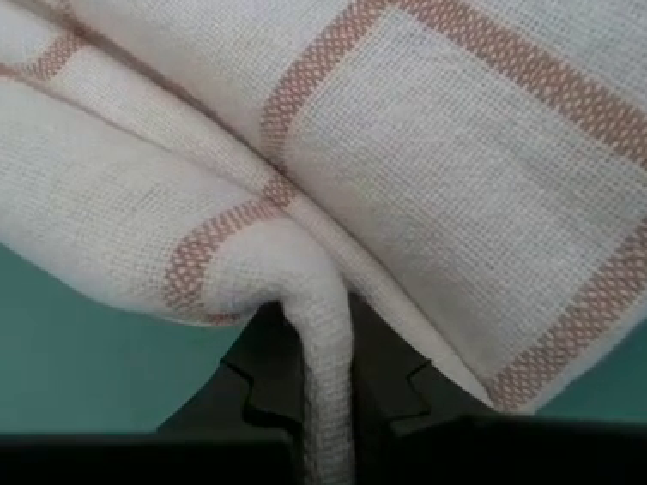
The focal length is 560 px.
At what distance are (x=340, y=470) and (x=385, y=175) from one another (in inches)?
2.67

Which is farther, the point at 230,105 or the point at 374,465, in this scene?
the point at 230,105

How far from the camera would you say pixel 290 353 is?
0.260 ft

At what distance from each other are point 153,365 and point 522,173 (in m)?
0.118

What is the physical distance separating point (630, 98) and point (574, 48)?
0.014m

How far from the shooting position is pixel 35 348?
191 millimetres

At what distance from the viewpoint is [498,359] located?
0.421 feet

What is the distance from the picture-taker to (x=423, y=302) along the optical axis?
134mm

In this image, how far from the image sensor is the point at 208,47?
0.131m

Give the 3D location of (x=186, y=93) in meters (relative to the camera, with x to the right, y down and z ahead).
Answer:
(-0.036, -0.039, 0.141)

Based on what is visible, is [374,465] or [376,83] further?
[376,83]

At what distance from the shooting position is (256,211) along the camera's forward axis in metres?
0.113

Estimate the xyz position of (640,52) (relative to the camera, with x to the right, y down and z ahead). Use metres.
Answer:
(0.060, -0.036, 0.114)

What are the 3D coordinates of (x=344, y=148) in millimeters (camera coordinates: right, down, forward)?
(4, -22, 128)

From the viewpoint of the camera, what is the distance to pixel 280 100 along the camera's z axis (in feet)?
0.424

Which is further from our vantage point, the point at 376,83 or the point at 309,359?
the point at 376,83

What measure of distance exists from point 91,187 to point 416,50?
7.7cm

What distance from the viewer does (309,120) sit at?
129mm

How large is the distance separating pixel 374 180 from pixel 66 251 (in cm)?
7.0

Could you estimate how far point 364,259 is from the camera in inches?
5.31

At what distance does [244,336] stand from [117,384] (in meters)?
0.114
